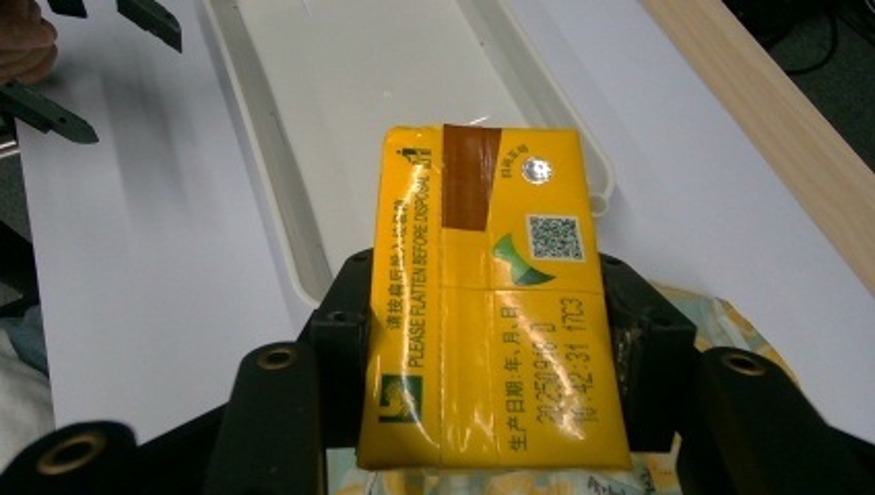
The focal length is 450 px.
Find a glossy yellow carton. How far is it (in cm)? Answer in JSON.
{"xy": [490, 386], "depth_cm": 7.3}
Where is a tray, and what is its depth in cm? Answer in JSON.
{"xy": [341, 69], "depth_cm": 35.0}
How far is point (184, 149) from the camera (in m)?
0.328
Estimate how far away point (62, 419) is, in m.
0.263
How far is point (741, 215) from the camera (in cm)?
30.7
